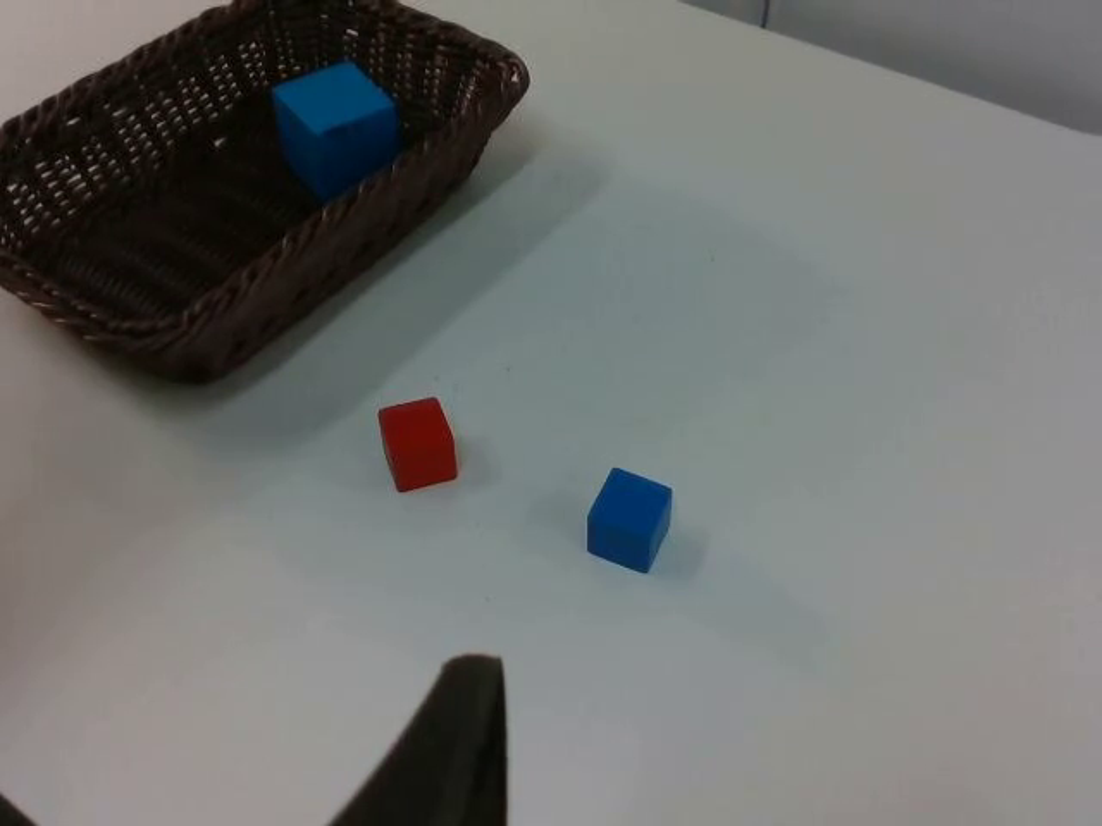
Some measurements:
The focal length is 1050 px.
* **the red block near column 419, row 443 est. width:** 29 mm.
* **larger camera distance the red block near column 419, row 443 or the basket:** The basket.
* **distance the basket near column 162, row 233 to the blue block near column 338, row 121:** 120 mm.
